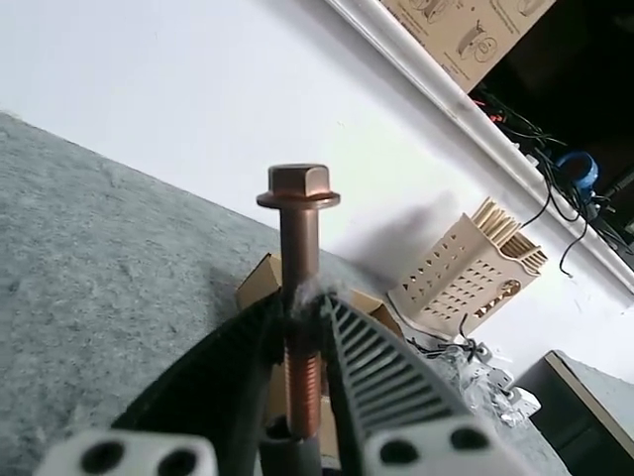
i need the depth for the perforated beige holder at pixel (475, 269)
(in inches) Roughly 22.8 inches from the viewpoint.
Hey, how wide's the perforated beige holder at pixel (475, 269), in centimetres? It measures about 19.6 centimetres.
